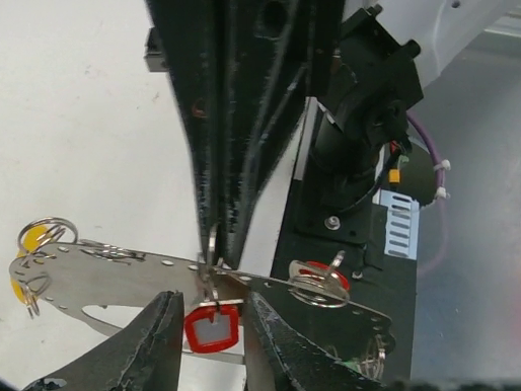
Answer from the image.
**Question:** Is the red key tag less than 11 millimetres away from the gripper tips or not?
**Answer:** no

